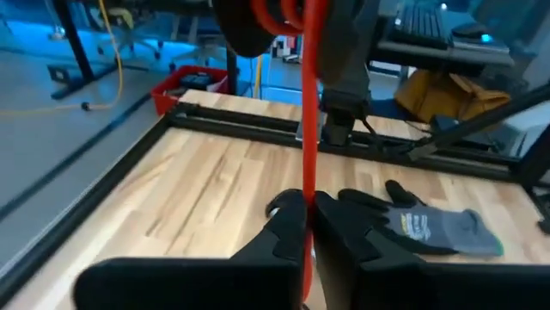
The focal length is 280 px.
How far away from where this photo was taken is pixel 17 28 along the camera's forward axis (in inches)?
134.56

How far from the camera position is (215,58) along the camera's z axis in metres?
2.783

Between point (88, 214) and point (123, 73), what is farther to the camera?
point (123, 73)

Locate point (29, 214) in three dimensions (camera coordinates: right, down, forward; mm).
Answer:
(-1245, 286, 1381)

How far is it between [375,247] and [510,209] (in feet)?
1.886

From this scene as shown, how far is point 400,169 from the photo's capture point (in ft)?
1.799

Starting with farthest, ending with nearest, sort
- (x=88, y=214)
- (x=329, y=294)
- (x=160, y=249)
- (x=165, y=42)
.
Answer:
1. (x=165, y=42)
2. (x=88, y=214)
3. (x=160, y=249)
4. (x=329, y=294)

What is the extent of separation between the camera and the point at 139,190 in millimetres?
465

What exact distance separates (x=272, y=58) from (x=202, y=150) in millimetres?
2929

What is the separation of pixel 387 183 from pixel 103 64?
10.740ft

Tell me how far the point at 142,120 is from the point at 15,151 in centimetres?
76.5

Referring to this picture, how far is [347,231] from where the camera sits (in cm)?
7.1

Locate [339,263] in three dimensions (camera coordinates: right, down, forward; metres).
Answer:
(0.015, 0.026, 0.068)

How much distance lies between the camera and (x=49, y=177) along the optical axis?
5.194ft

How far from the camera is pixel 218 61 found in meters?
2.776

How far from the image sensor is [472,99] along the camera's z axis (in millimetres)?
1077

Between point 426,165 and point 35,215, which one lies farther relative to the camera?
point 35,215
